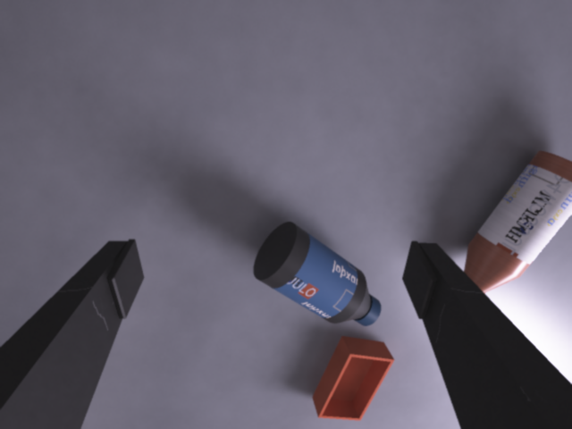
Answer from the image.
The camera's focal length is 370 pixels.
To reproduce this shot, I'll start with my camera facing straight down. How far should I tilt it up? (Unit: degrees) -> 27°
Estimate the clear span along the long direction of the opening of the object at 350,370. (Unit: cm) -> 8.9 cm
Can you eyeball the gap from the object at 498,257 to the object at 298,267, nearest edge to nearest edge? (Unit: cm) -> 8.4 cm
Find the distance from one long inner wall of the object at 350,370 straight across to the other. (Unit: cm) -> 4.9 cm
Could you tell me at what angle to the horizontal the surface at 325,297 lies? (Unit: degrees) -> 1°
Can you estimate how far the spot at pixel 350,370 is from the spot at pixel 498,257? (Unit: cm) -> 20.8 cm
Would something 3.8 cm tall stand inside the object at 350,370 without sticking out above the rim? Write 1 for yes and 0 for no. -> 0
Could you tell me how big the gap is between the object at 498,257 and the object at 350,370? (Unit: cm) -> 9.9 cm
